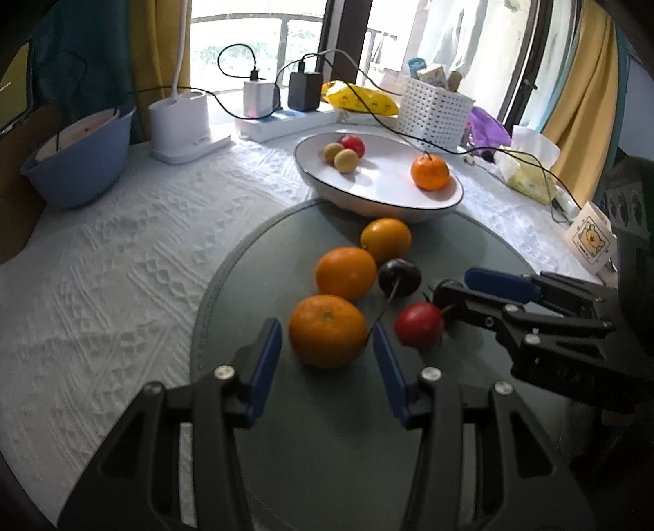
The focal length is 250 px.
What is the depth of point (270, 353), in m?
0.096
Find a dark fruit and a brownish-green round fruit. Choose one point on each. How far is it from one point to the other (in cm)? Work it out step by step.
Dark fruit: pixel (396, 270), depth ≈ 15.1 cm
Brownish-green round fruit: pixel (346, 161), depth ≈ 24.1 cm
Difference across the image ≈ 11.1 cm
Depth difference = 24.1 - 15.1 = 9.0 cm
Straight-line distance = sqrt(difference across the image^2 + depth difference^2) = sqrt(11.1^2 + 9.0^2) = 14.3 cm
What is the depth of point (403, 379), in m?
0.074
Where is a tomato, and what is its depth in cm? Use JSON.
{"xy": [419, 327], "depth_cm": 12.4}
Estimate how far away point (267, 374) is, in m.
0.087
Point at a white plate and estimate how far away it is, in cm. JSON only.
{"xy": [380, 188], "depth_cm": 24.2}
